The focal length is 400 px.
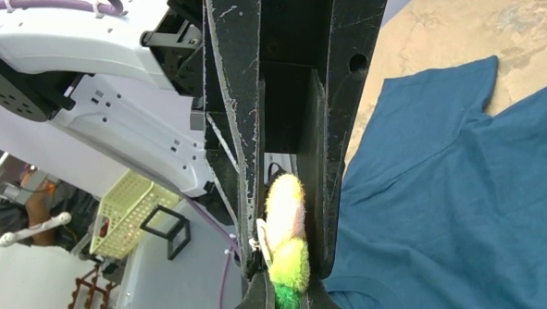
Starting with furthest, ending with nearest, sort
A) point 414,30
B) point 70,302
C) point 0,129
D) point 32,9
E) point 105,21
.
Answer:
1. point 70,302
2. point 0,129
3. point 414,30
4. point 32,9
5. point 105,21

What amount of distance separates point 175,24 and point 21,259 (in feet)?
9.32

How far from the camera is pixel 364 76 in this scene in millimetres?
155

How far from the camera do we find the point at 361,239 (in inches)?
18.13

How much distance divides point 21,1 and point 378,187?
421mm

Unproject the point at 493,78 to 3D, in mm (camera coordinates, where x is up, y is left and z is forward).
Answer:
(89, -257, 457)

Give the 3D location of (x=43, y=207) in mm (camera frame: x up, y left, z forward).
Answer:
(-230, 989, 1760)

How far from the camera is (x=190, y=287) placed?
0.74 m

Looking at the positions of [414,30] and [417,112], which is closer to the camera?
[417,112]

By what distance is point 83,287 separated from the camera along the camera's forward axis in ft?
9.15

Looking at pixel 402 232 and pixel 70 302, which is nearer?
pixel 402 232

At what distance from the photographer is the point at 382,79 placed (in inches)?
25.07

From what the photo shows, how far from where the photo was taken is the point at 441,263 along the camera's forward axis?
0.38m

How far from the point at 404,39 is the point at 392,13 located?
103 mm

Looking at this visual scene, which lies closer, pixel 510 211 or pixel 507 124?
pixel 510 211

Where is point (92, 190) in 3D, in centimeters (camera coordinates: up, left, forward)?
(-10.7, 53.6, 121.1)

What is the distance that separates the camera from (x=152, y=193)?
98.8cm

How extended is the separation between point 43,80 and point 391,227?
0.41 meters

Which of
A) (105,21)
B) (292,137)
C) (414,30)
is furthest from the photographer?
(414,30)

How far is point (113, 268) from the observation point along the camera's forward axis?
1344 mm

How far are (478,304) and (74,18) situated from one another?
1.334 feet

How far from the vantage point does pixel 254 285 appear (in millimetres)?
114

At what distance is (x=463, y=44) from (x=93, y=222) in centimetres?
168.8
